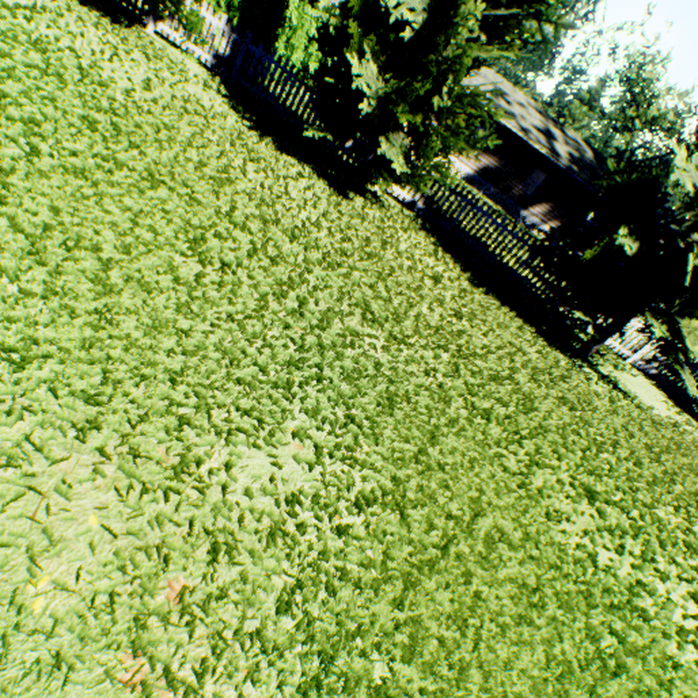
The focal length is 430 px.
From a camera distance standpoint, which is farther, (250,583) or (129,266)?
(129,266)

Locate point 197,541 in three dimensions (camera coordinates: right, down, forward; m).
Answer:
(-0.87, 1.10, 2.36)

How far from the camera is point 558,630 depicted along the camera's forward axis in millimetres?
3499

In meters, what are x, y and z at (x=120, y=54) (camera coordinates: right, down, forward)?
(-4.62, -5.87, 8.75)

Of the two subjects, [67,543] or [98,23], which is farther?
[98,23]

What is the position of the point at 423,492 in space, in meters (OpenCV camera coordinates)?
(0.64, 1.28, 3.83)

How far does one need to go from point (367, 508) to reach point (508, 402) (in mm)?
3948

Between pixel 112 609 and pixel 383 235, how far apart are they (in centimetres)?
869

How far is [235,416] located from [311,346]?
1.53m

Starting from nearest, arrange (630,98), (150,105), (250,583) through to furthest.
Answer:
(250,583)
(150,105)
(630,98)

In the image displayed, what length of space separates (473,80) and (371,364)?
1291 inches

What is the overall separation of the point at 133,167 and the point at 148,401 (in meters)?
3.86

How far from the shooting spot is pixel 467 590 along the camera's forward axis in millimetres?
3290

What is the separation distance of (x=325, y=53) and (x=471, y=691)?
11.1 m

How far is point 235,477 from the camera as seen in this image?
9.32 ft

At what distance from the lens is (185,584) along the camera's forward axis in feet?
7.13

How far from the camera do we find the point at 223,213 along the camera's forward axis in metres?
5.81

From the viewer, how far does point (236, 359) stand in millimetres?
3805

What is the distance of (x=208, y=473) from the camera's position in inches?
109

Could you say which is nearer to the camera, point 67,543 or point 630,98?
point 67,543

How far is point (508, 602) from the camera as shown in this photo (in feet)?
11.2

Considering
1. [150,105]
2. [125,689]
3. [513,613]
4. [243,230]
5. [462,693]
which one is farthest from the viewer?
[150,105]

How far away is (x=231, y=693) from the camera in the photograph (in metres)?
1.96
